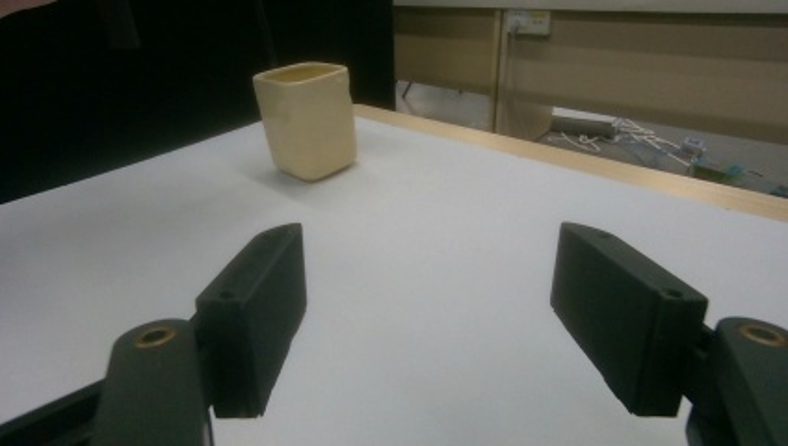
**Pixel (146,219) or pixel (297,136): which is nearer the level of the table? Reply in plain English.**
Pixel (146,219) is lower.

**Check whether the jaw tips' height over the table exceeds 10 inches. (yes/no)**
No

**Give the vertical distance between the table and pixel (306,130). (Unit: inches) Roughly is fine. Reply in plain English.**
Its height is 2 inches.

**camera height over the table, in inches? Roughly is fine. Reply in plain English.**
The camera is at 8 inches.

